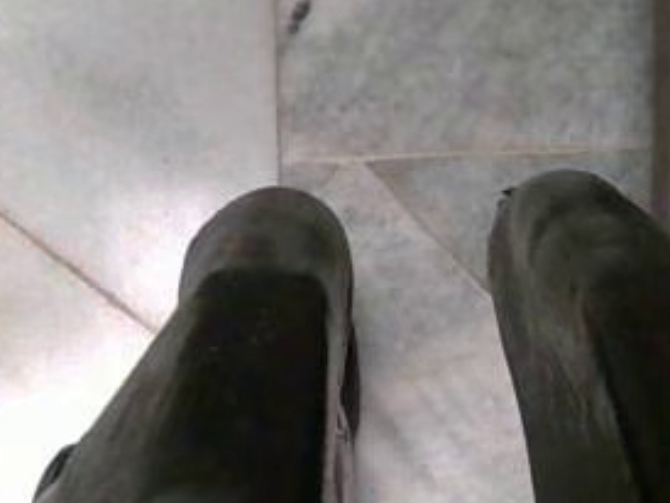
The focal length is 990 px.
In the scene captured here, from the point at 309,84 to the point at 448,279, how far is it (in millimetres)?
152

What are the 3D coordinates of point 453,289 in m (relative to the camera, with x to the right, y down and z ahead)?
(0.076, 0.025, 0.637)

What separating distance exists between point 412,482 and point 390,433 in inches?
1.42

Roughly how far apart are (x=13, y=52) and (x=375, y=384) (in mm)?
306

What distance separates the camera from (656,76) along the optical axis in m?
0.63

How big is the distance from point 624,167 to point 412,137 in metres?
0.14

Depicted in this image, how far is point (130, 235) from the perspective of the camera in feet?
2.08

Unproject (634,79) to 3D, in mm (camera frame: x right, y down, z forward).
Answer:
(190, -109, 632)

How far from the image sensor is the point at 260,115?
0.63 metres

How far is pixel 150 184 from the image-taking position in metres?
0.64

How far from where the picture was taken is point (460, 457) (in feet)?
2.11

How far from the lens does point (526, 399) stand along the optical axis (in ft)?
0.33

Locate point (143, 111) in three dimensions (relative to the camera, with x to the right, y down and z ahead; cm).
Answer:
(-12.0, -8.6, 63.4)

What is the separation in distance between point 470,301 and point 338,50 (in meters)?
0.18

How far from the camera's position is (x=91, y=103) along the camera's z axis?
0.63 meters

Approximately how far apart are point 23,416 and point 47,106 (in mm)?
196

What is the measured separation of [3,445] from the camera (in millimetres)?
640

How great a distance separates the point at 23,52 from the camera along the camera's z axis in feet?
2.08
